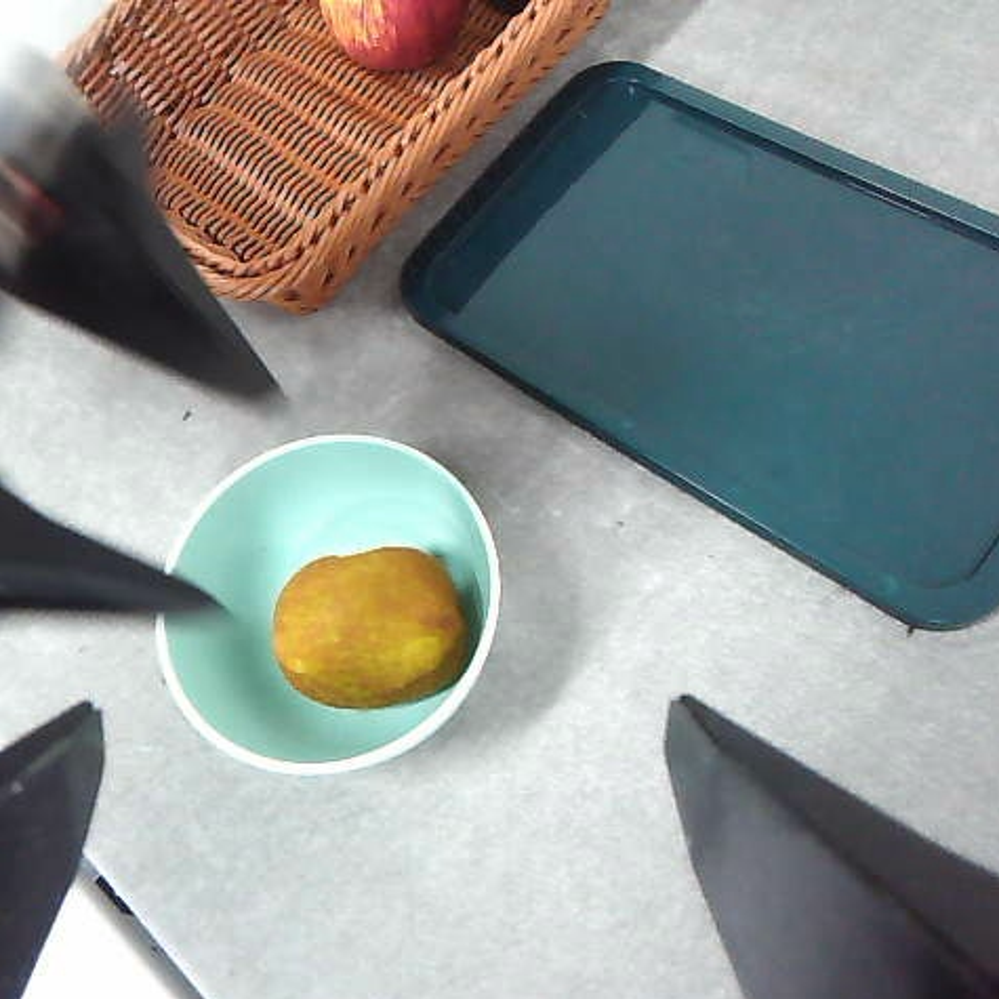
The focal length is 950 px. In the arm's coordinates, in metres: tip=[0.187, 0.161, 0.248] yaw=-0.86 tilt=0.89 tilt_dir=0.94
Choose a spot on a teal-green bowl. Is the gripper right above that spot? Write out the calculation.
Teal-green bowl: pixel (247, 528)
Spot straight below the gripper: (557, 902)
Gap right in the image ≈ -0.103 m
Gap up in the image ≈ 0.128 m
Image right, in the arm's axes = (cos(yaw), sin(yaw)) = (cos(-0.86), sin(-0.86)) = (0.652, -0.758)
Image up, in the arm's axes = (-sin(yaw), cos(yaw)) = (0.758, 0.652)
Move = gap right · image right + gap up · image up = -0.103 · (0.652, -0.758) + 0.128 · (0.758, 0.652) = (0.030, 0.162) m
New position = tip + move = (0.187, 0.161) + (0.030, 0.162) = (0.217, 0.323) m
Length of the move = √(0.030² + 0.162²) = 0.165 m
Lined up (within 0.02 m)? 0.165 ≥ 0.02, so no
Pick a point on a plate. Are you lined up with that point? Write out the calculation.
Plate: pixel (747, 316)
Spot straight below the gripper: (557, 902)
Gap right in the image ≈ 0.093 m
Gap up in the image ≈ 0.217 m
Image right, in the arm's axes = (cos(yaw), sin(yaw)) = (cos(-0.86), sin(-0.86)) = (0.652, -0.758)
Image up, in the arm's axes = (-sin(yaw), cos(yaw)) = (0.758, 0.652)
Move = gap right · image right + gap up · image up = 0.093 · (0.652, -0.758) + 0.217 · (0.758, 0.652) = (0.225, 0.071) m
New position = tip + move = (0.187, 0.161) + (0.225, 0.071) = (0.412, 0.232) m
Length of the move = √(0.225² + 0.071²) = 0.236 m
Lined up (within 0.02 m)? 0.236 ≥ 0.02, so no
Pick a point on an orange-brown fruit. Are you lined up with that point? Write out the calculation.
Orange-brown fruit: pixel (369, 623)
Spot straight below the gripper: (557, 902)
Gap right in the image ≈ -0.051 m
Gap up in the image ≈ 0.082 m
Image right, in the arm's axes = (cos(yaw), sin(yaw)) = (cos(-0.86), sin(-0.86)) = (0.652, -0.758)
Image up, in the arm's axes = (-sin(yaw), cos(yaw)) = (0.758, 0.652)
Move = gap right · image right + gap up · image up = -0.051 · (0.652, -0.758) + 0.082 · (0.758, 0.652) = (0.029, 0.092) m
New position = tip + move = (0.187, 0.161) + (0.029, 0.092) = (0.216, 0.253) m
Length of the move = √(0.029² + 0.092²) = 0.096 m
Lined up (within 0.02 m)? 0.096 ≥ 0.02, so no
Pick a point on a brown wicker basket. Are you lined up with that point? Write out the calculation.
Brown wicker basket: pixel (266, 148)
Spot straight below the gripper: (557, 902)
Gap right in the image ≈ -0.115 m
Gap up in the image ≈ 0.346 m
Image right, in the arm's axes = (cos(yaw), sin(yaw)) = (cos(-0.86), sin(-0.86)) = (0.652, -0.758)
Image up, in the arm's axes = (-sin(yaw), cos(yaw)) = (0.758, 0.652)
Move = gap right · image right + gap up · image up = -0.115 · (0.652, -0.758) + 0.346 · (0.758, 0.652) = (0.187, 0.313) m
New position = tip + move = (0.187, 0.161) + (0.187, 0.313) = (0.374, 0.474) m
Length of the move = √(0.187² + 0.313²) = 0.365 m
Lined up (within 0.02 m)? 0.365 ≥ 0.02, so no
